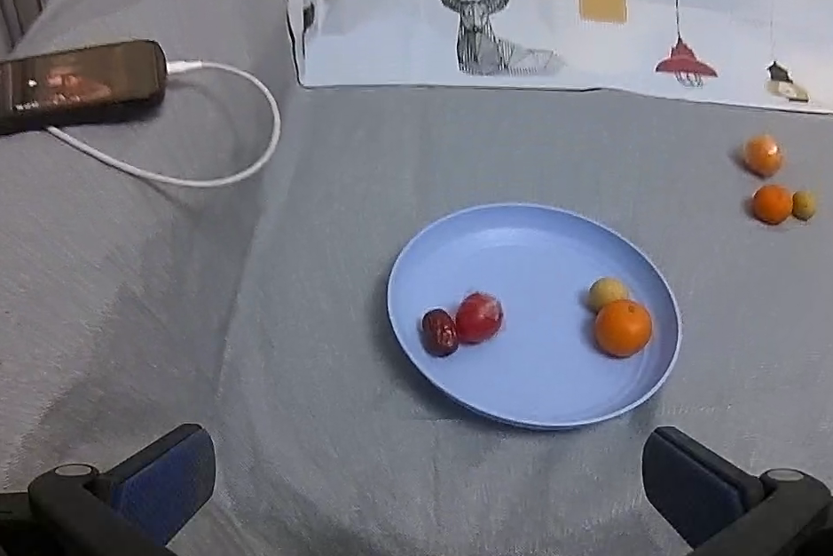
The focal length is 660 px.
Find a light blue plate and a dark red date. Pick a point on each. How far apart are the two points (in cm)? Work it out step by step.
Light blue plate: at (524, 391), depth ≈ 40.7 cm
Dark red date: at (440, 333), depth ≈ 41.8 cm
Gap across the image ≈ 6.4 cm
Depth gap = 41.8 - 40.7 = 1.1 cm
Total distance = sqrt(gap across the image^2 + depth gap^2) = sqrt(6.4^2 + 1.1^2) = 6.5 cm
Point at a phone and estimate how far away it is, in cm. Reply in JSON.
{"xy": [41, 93], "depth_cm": 32.4}
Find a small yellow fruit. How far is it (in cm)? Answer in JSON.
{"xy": [606, 293], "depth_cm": 44.6}
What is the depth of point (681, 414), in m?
0.400
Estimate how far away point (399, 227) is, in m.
0.519
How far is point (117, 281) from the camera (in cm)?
29.0
